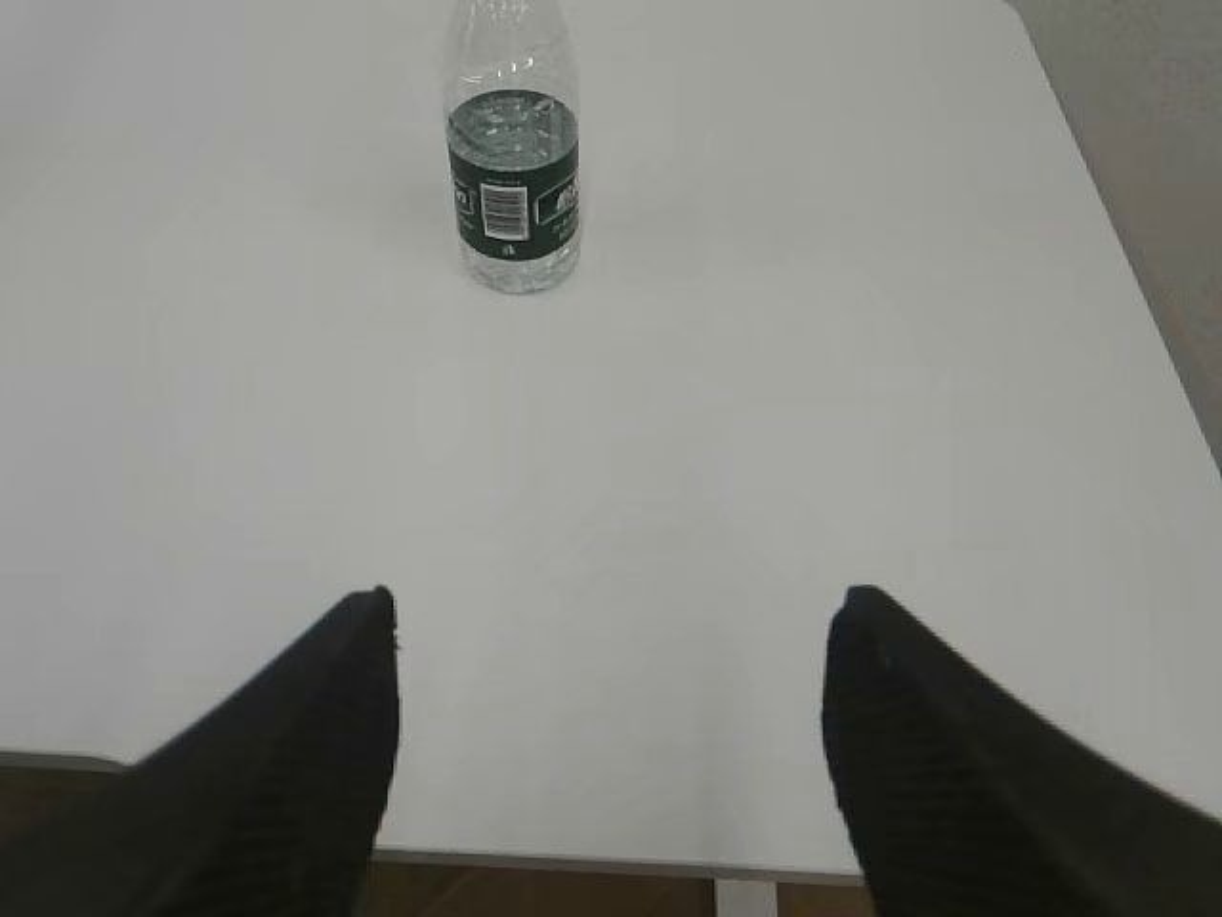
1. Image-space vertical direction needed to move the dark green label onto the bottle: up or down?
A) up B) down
A
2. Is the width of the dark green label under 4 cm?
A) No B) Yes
A
